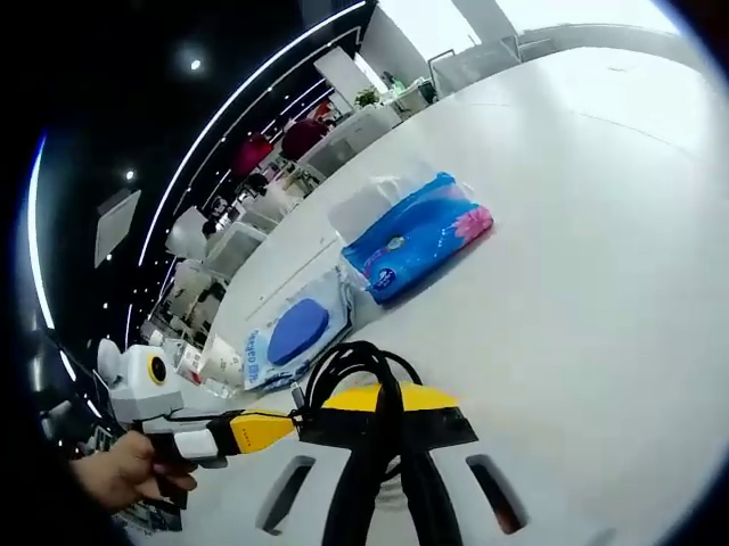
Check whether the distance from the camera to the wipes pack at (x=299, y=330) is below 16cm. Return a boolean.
False
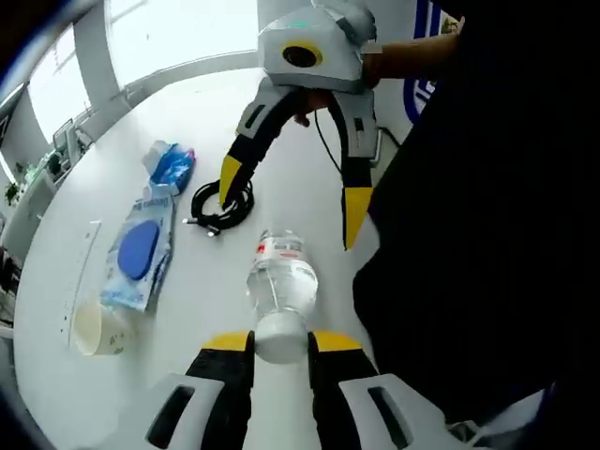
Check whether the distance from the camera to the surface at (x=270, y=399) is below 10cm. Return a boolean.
False
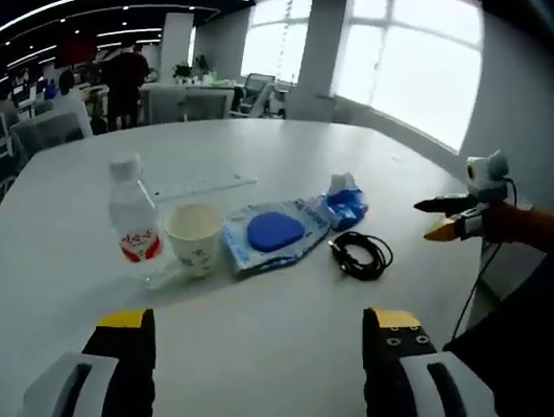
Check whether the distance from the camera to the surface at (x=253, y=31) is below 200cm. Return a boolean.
False
